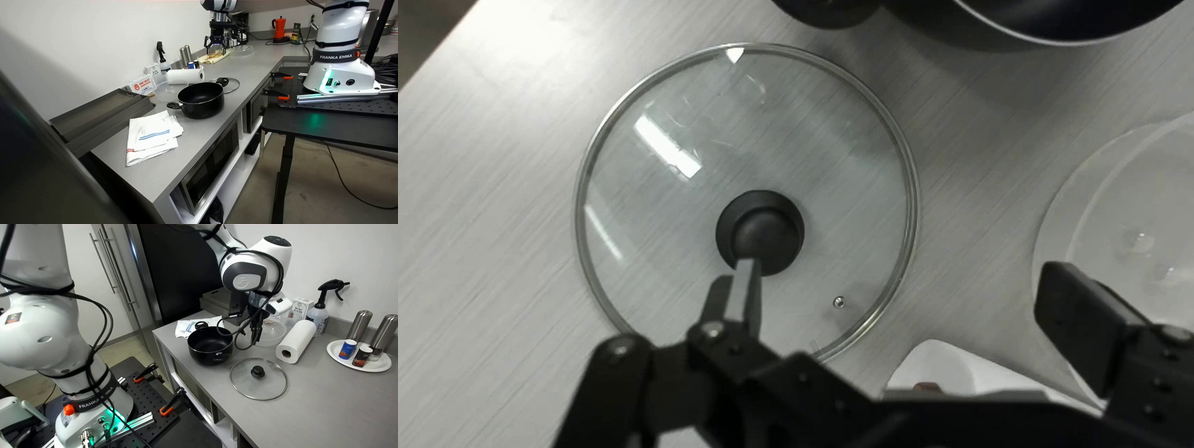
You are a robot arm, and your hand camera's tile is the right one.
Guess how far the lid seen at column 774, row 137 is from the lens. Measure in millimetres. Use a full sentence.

The camera is separated from the lid seen at column 774, row 137 by 358mm.

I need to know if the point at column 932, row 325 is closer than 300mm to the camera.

no

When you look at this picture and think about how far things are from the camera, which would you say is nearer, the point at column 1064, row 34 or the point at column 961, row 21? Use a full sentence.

When the point at column 1064, row 34 and the point at column 961, row 21 are compared by distance to the camera, the closer is the point at column 961, row 21.

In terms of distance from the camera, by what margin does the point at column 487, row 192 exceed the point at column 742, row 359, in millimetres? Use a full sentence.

The extra depth of the point at column 487, row 192 over the point at column 742, row 359 is 230mm.

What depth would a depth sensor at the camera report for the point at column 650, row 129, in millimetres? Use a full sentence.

Relative to the camera, the point at column 650, row 129 sits at a depth of 344mm.

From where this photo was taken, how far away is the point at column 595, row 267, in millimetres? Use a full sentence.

From where the picture was taken, the point at column 595, row 267 is about 359mm away.

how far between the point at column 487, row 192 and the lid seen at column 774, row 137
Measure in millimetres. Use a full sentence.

The direct distance between the point at column 487, row 192 and the lid seen at column 774, row 137 works out to 193mm.

